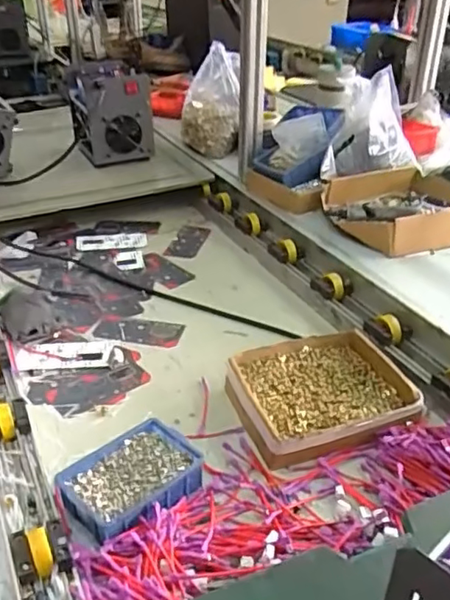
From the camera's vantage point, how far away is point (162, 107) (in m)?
1.892

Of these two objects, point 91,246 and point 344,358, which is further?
point 91,246

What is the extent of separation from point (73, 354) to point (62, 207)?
19.04 inches

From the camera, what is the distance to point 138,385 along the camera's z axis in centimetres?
86.7

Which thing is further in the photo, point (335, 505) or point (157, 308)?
point (157, 308)

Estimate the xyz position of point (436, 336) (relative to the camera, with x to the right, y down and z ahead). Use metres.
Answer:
(0.308, 0.053, 0.866)

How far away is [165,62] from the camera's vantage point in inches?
87.84

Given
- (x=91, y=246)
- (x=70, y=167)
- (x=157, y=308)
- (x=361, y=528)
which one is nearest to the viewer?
(x=361, y=528)

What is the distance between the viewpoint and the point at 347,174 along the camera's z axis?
1202 millimetres

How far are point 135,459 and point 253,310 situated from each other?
0.415 m

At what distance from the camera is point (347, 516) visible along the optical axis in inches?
24.79

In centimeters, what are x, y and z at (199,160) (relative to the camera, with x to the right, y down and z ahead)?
(-6.2, -34.0, 147.4)

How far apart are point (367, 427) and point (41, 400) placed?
17.85 inches

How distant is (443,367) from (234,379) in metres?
0.285

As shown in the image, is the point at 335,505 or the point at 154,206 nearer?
the point at 335,505

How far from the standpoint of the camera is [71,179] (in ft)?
4.520

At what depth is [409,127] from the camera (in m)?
1.324

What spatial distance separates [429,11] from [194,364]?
3.488 feet

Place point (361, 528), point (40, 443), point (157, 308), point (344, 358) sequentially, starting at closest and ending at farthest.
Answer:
point (361, 528), point (40, 443), point (344, 358), point (157, 308)

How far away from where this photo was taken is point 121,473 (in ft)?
2.180

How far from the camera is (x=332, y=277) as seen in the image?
1.004 metres

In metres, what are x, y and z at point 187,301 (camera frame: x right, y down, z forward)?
(-0.068, 0.003, 1.069)

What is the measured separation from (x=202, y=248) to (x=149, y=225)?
7.17 inches
